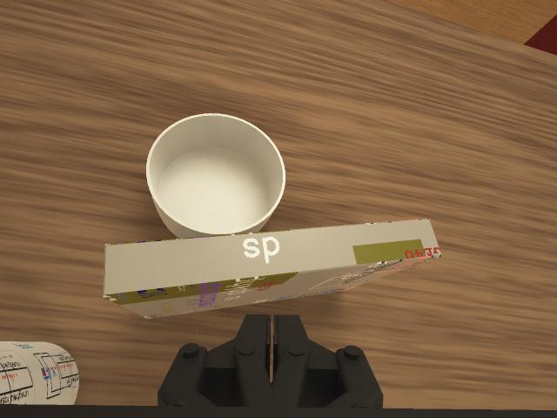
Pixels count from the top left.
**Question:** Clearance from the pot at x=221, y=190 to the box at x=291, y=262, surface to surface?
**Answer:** 2.8 cm

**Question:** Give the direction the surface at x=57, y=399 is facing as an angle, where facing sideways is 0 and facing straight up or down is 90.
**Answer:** 0°

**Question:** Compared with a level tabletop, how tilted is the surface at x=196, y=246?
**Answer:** 0°

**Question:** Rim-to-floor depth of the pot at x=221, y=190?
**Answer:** 4.9 cm

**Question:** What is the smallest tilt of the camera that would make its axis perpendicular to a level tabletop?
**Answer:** 26°

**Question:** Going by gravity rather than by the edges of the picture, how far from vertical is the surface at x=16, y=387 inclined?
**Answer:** 0°

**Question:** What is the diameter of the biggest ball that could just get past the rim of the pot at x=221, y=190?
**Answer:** 11.1 cm

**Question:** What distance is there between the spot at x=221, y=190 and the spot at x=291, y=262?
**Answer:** 17.3 cm

